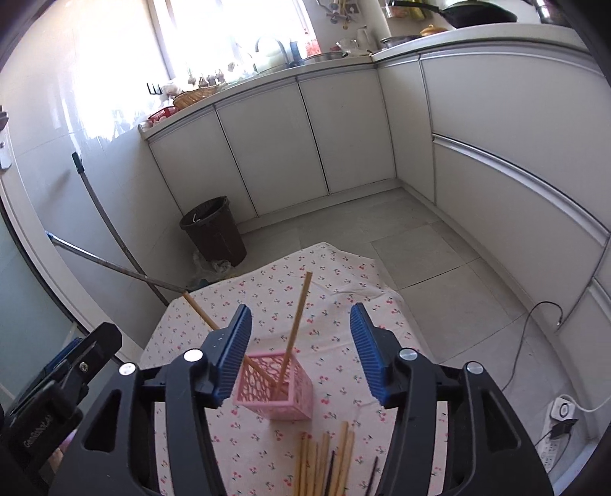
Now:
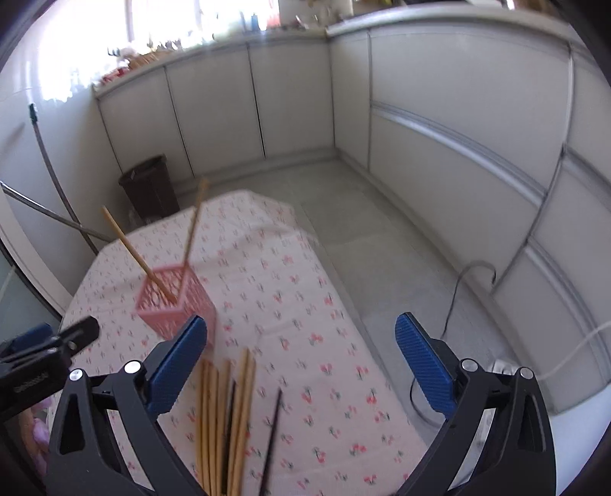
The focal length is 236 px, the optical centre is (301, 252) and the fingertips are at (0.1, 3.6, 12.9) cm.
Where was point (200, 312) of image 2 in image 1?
[303, 395]
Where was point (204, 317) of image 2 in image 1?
[305, 398]
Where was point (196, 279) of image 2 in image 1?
[298, 364]
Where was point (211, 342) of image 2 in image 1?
[309, 416]
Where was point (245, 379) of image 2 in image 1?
[343, 448]
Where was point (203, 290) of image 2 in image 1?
[303, 371]
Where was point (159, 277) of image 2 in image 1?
[256, 361]
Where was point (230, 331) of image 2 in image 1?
[328, 404]
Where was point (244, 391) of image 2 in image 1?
[343, 459]
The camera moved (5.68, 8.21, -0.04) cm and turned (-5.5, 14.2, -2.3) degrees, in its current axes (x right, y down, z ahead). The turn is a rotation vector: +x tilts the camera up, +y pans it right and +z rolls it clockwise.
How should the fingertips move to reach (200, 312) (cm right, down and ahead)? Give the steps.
Match in image 1: (303, 395)
Lens distortion: too large to triangulate
Estimated depth ≈ 27.5 cm
Right of the camera ≈ -12.9 cm
Down from the camera ≈ 7.7 cm
From the fingertips = (right, down, depth) - fingertips = (-12.9, 7.7, 27.5) - (0.1, 3.6, 12.9) = (-13.0, 4.1, 14.6) cm
Would the fingertips close on that exact spot? no
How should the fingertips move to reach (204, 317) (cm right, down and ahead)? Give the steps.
Match in image 1: (305, 398)
Lens distortion: too large to triangulate
Estimated depth ≈ 28.3 cm
Right of the camera ≈ -12.8 cm
Down from the camera ≈ 8.6 cm
From the fingertips = (right, down, depth) - fingertips = (-12.8, 8.6, 28.3) - (0.1, 3.6, 12.9) = (-12.9, 5.0, 15.4) cm
Would the fingertips close on that exact spot? no
